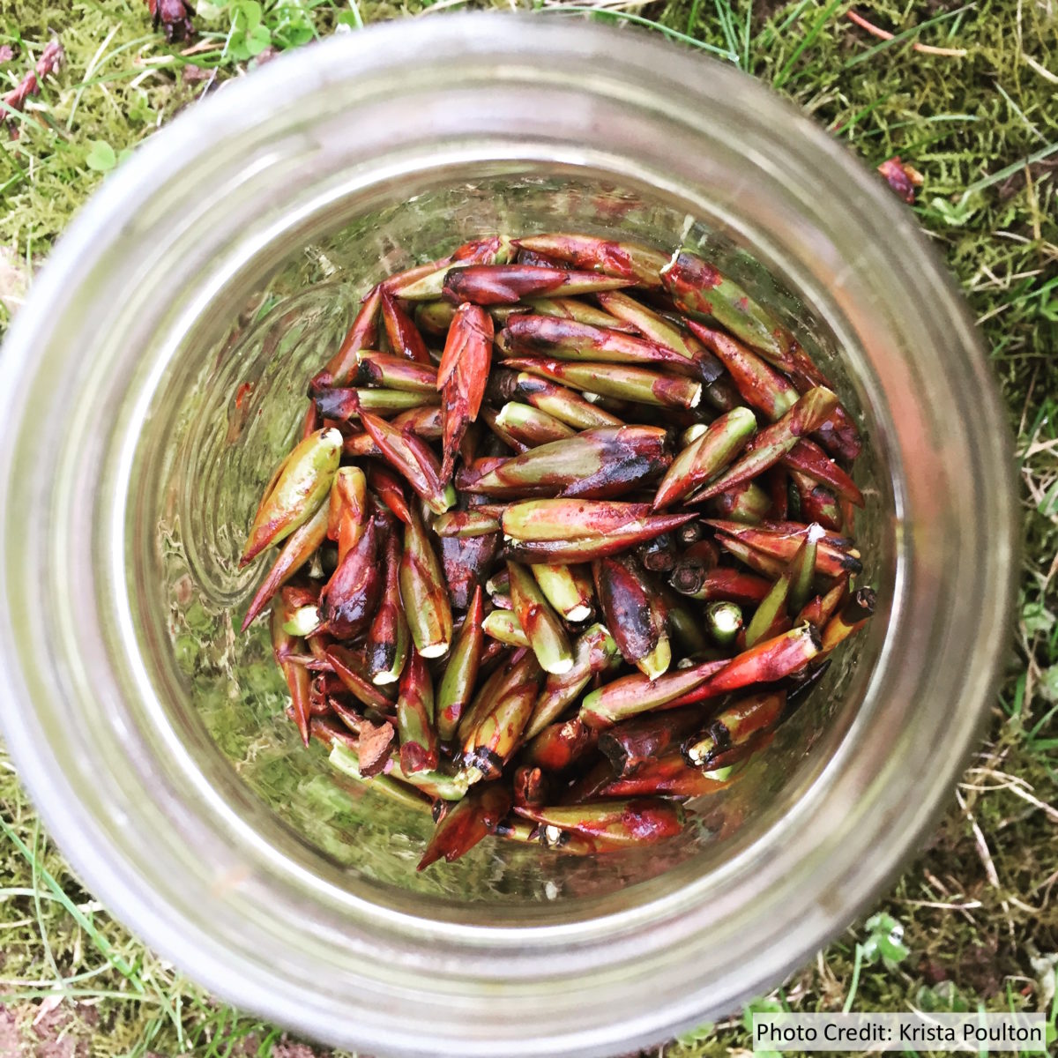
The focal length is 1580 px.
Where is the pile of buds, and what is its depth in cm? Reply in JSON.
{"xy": [559, 540], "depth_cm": 17.3}
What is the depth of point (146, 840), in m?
0.170
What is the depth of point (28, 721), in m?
0.168
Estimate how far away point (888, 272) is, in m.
0.168
